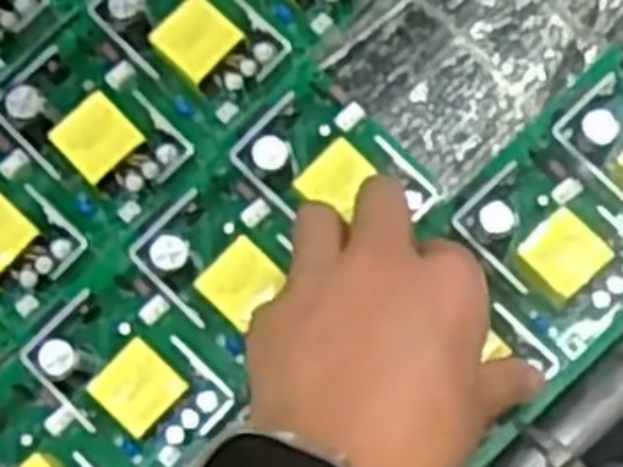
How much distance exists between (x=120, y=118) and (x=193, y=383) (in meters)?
0.113

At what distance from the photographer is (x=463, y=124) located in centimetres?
51.9

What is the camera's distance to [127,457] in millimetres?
472

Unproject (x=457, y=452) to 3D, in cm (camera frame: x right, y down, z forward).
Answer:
(4.6, 6.9, 36.9)

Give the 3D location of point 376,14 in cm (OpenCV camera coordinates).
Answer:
(2.9, -9.7, 52.8)

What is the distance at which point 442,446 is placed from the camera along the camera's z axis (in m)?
0.362

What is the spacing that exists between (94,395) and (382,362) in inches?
5.82

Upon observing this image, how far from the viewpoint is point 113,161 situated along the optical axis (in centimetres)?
48.5

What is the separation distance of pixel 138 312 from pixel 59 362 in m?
0.044

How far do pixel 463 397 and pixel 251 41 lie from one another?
19.7cm

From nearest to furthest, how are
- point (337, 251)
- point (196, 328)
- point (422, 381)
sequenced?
point (422, 381) → point (337, 251) → point (196, 328)

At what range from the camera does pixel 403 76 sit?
52.3 centimetres

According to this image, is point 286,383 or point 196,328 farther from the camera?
point 196,328

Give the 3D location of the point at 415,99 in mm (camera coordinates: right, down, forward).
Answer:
(46, -59, 521)

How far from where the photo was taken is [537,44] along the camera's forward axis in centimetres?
52.4

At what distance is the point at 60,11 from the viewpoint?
52.5cm

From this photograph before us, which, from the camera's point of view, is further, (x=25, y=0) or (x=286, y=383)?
(x=25, y=0)

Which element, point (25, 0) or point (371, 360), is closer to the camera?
point (371, 360)

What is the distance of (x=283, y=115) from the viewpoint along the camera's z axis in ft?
1.639

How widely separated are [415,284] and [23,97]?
0.192 meters

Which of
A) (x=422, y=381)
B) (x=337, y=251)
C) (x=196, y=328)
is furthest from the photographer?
(x=196, y=328)

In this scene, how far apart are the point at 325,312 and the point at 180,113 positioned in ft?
0.516

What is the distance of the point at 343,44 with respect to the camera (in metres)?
0.523
